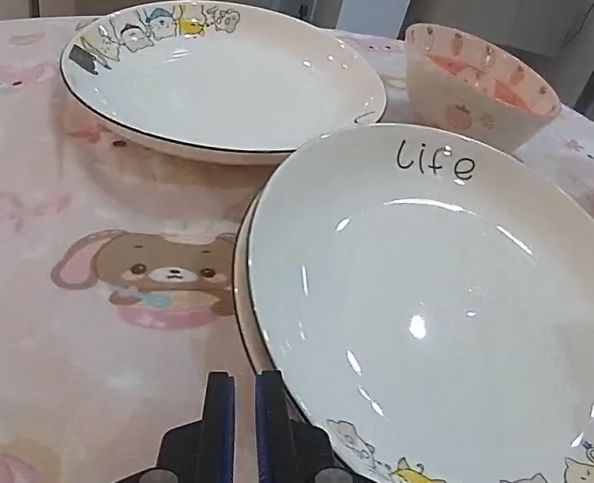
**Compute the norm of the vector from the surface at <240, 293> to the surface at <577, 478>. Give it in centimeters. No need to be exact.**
14

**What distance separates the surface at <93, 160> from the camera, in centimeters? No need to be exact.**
24

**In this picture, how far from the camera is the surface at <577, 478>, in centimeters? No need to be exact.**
14

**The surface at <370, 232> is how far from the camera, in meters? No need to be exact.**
0.22

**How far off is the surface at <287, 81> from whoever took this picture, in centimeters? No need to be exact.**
34

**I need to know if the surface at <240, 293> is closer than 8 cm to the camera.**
no

